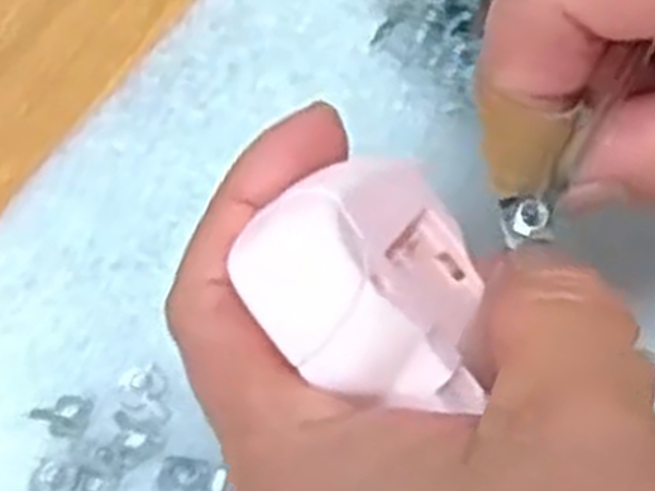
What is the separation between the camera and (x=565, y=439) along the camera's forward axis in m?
0.169

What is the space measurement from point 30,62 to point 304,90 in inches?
3.00

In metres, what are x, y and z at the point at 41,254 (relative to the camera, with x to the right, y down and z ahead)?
(-0.067, 0.003, 0.306)

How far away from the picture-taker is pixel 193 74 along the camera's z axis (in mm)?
319

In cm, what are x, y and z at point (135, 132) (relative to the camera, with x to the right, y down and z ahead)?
(-4.5, -2.7, 31.5)

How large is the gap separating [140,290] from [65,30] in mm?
84

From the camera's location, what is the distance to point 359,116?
306mm

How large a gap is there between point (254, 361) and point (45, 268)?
0.119 m

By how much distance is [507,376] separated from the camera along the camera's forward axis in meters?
0.187

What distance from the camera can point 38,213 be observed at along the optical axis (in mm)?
311

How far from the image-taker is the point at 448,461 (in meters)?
0.172

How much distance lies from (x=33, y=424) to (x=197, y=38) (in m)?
0.106

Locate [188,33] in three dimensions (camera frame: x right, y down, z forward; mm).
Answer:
(-33, -53, 324)

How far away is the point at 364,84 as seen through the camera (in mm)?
308

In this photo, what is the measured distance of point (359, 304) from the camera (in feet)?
0.631

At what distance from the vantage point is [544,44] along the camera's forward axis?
0.639 feet

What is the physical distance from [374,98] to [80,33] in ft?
0.277
